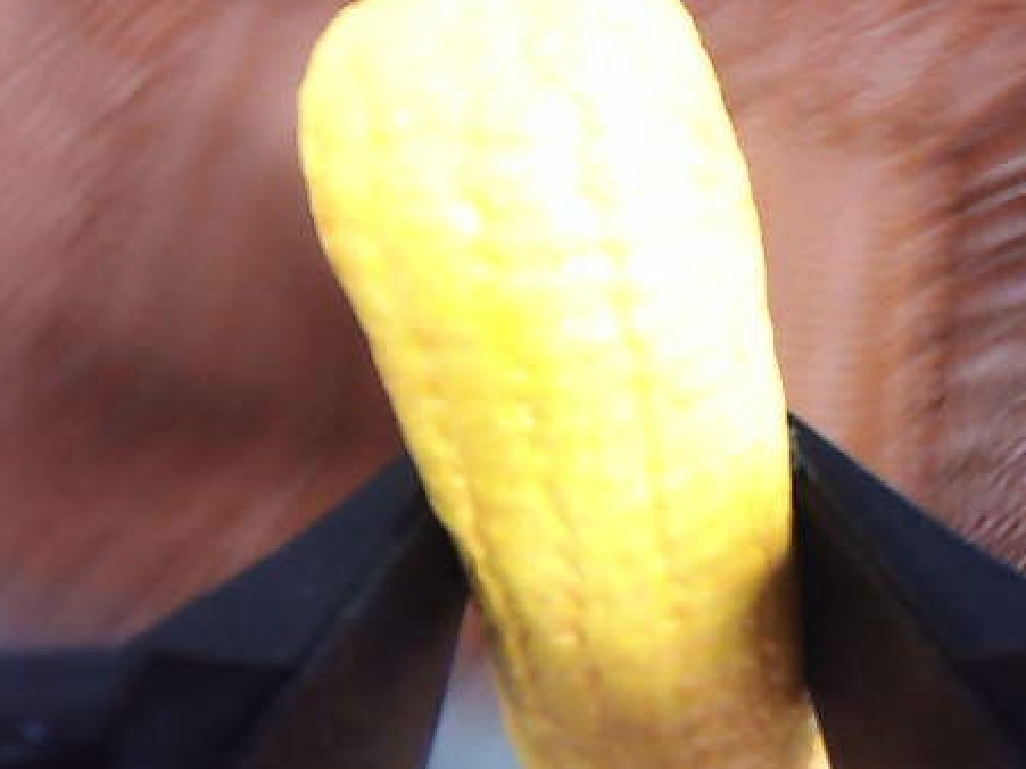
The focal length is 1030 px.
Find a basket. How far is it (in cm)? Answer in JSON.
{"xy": [133, 262], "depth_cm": 26.5}
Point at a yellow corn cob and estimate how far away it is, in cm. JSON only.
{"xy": [565, 351], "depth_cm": 8.5}
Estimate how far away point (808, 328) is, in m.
0.298
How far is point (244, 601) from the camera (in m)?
0.079
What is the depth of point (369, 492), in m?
0.100
